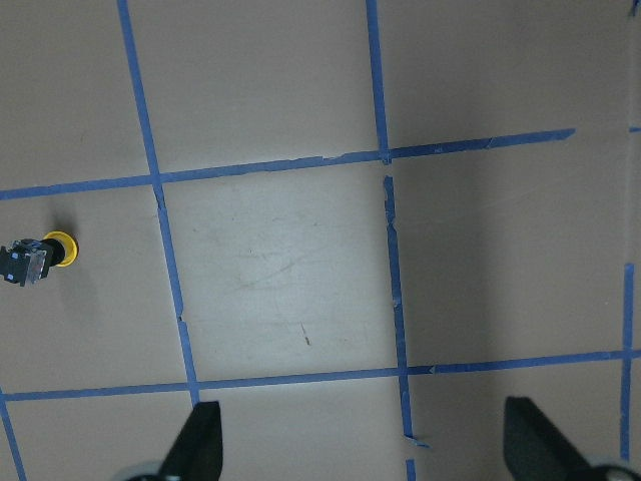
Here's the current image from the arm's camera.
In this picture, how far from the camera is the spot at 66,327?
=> It's about 53.4 cm away.
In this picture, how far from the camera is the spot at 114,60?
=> It's about 46.5 cm away.
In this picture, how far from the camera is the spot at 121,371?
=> It's about 54.2 cm away.
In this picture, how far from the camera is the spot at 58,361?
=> It's about 54.4 cm away.
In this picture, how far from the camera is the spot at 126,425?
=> It's about 55.8 cm away.
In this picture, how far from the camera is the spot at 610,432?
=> It's about 52.7 cm away.
